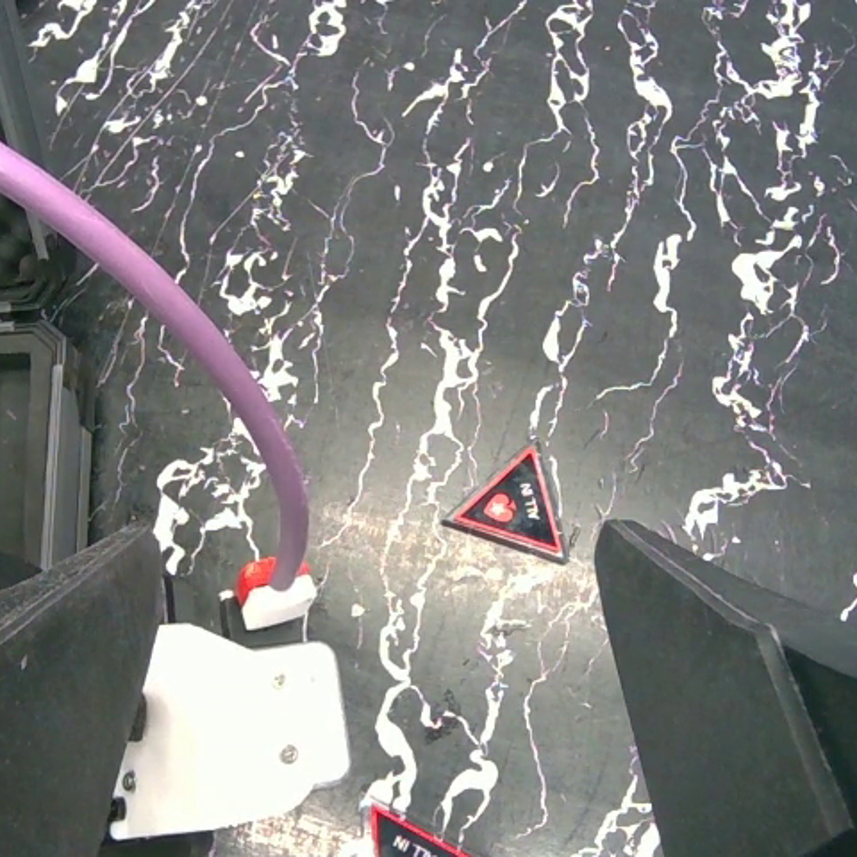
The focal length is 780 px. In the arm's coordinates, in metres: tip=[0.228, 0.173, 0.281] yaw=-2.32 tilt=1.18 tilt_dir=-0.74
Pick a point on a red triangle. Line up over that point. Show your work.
Red triangle: pixel (507, 513)
Going straight down, the gripper lands at: (396, 630)
Offset right in the picture ≈ 0.060 m
Offset up in the picture ≈ 0.060 m
Picture right, in the arm's axes = (cos(yaw), sin(yaw)) = (cos(-2.32), sin(-2.32)) = (-0.681, -0.732)
Picture up, in the arm's axes = (-sin(yaw), cos(yaw)) = (0.732, -0.681)
Move = offset right × picture right + offset up × picture up = 0.060 × (-0.681, -0.732) + 0.060 × (0.732, -0.681) = (0.003, -0.085) m
New position = tip + move = (0.228, 0.173) + (0.003, -0.085) = (0.231, 0.088) m
Distance to move = √(0.003² + (-0.085)²) = 0.085 m
Lined up before the move (within 0.02 m)? 0.085 ≥ 0.02, so no
